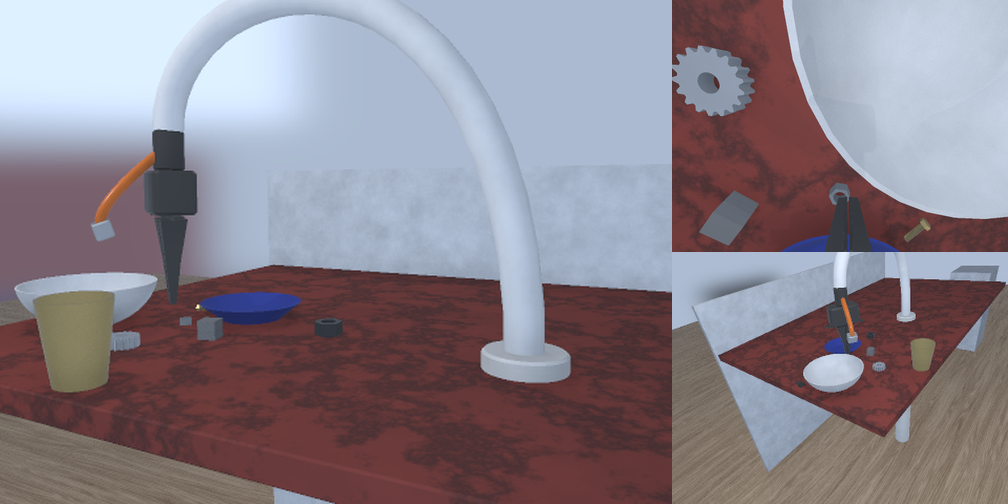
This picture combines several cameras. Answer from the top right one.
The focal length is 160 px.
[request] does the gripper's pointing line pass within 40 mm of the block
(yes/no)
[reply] no
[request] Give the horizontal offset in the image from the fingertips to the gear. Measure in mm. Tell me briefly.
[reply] 93 mm to the left, approximately.
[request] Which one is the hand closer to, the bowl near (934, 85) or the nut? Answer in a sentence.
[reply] The closer one is the nut.
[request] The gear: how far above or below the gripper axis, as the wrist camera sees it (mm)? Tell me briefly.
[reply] Looks like 79 mm up.
